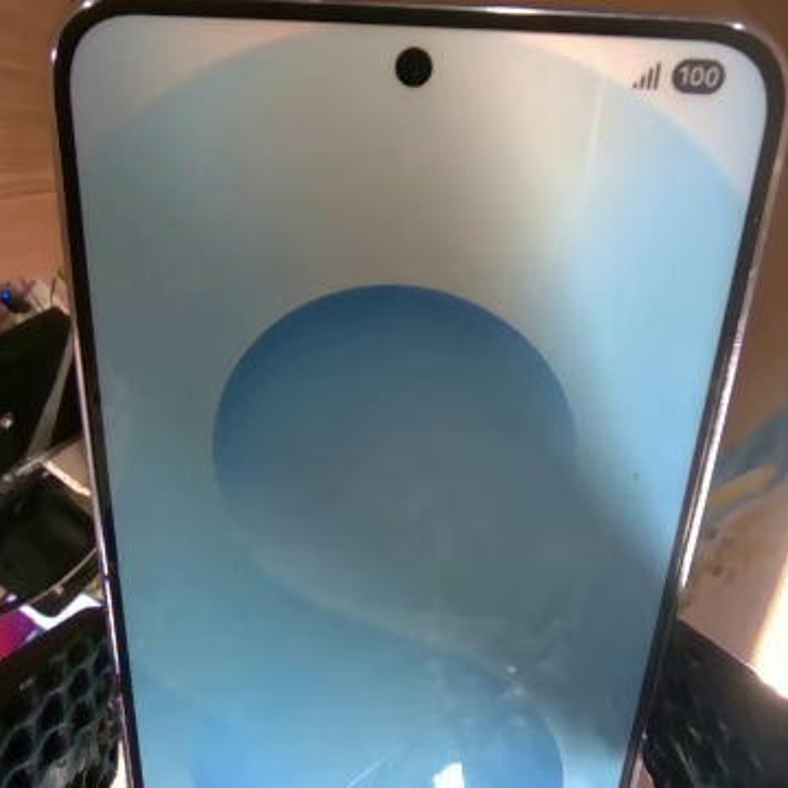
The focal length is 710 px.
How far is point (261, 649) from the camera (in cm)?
8.8
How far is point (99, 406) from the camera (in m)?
0.078
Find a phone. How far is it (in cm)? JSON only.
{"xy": [419, 204], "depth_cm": 6.9}
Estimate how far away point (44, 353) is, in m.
0.348
